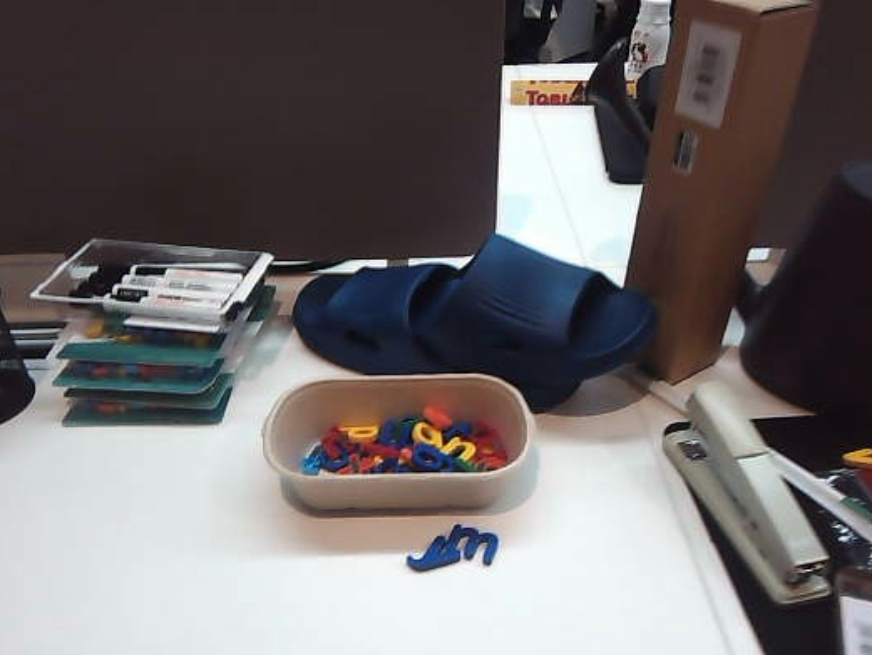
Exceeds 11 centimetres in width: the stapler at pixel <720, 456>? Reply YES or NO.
NO
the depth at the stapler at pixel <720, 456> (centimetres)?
52.7 centimetres
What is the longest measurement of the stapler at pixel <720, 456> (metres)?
0.149 metres
